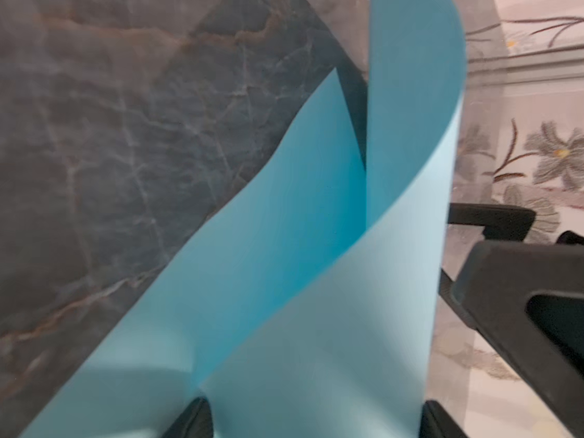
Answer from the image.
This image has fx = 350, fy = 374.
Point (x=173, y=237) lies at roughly 3 in from the camera.
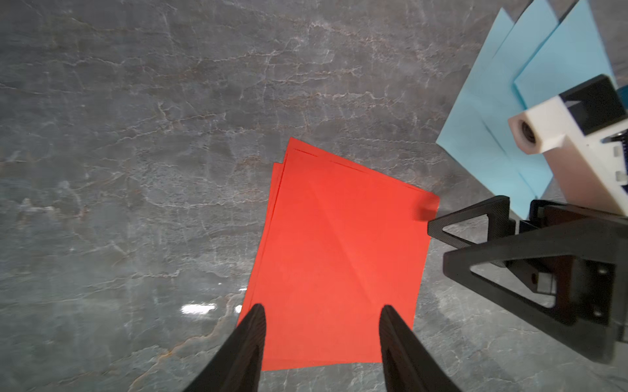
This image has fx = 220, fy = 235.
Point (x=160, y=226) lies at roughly 7 in from the camera.
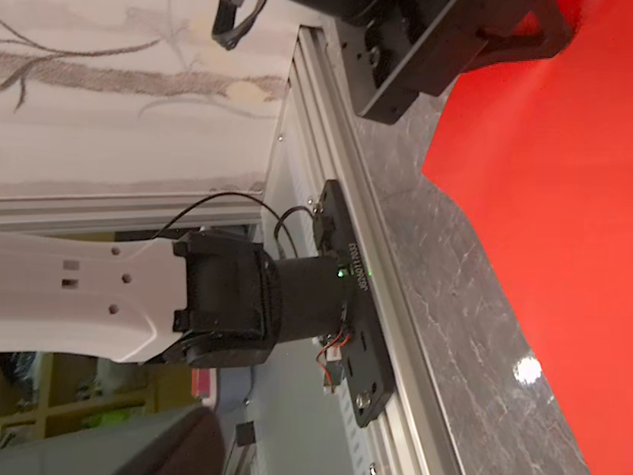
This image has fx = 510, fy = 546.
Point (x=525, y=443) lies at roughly 10 in from the camera.
